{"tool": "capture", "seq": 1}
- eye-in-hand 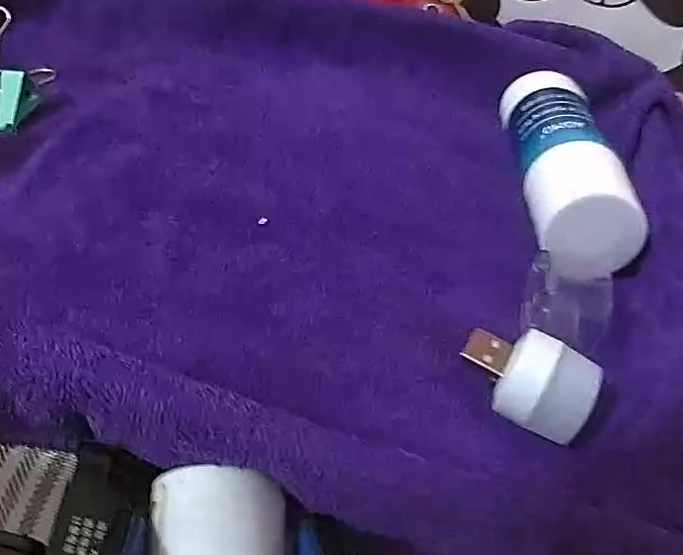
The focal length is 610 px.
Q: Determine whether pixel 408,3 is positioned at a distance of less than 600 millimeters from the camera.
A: Yes.
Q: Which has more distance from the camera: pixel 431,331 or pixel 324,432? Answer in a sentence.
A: That would be pixel 431,331.
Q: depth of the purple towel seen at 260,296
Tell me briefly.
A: Maybe 170 millimeters.
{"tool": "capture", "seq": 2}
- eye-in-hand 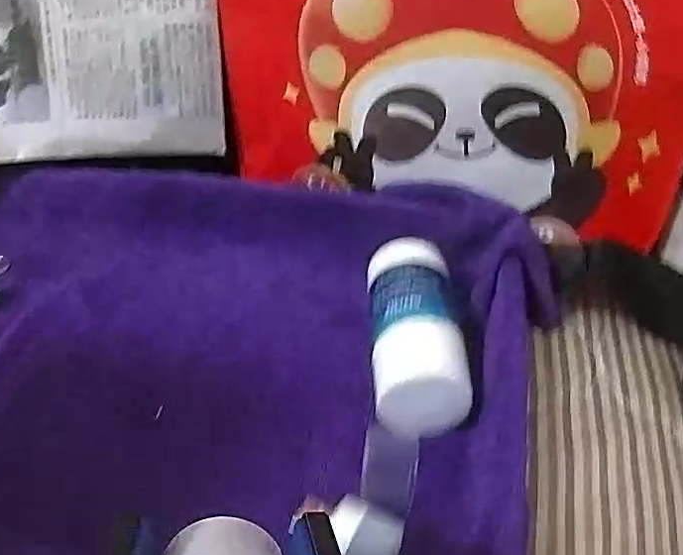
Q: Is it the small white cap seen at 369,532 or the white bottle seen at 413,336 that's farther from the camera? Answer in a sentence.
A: The white bottle lies farther out.
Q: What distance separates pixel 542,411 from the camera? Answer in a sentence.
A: That's 245 millimeters.
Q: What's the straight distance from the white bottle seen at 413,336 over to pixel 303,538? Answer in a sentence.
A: The distance is about 126 millimeters.
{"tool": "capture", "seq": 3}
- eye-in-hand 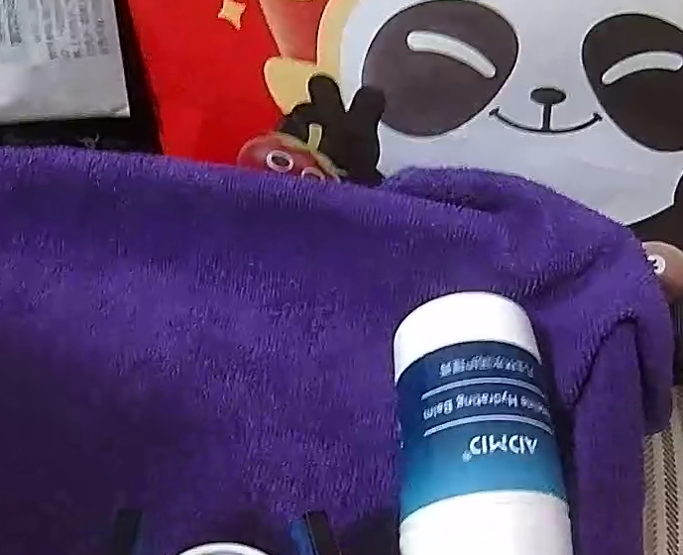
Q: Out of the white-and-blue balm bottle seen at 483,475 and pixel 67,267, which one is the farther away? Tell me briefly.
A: pixel 67,267
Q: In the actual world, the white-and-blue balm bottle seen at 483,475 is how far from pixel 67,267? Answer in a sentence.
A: It comes to 140 millimeters.
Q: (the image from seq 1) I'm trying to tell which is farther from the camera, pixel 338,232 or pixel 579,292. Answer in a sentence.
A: My answer is pixel 338,232.
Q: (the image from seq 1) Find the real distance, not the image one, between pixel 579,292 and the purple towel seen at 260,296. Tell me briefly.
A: Close to 87 millimeters.
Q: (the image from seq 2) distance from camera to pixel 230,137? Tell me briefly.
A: Around 307 millimeters.
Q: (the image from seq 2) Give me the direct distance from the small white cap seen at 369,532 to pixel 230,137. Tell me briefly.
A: Roughly 211 millimeters.
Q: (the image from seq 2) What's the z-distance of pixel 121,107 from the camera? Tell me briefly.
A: Roughly 291 millimeters from the viewpoint.
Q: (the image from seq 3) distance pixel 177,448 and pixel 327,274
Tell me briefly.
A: 61 millimeters or so.
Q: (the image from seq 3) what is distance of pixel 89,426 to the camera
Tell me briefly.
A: Around 146 millimeters.
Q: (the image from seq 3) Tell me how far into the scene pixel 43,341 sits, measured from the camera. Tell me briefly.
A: 163 millimeters from the camera.
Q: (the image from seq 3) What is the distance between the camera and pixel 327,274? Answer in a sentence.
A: I'd estimate 166 millimeters.
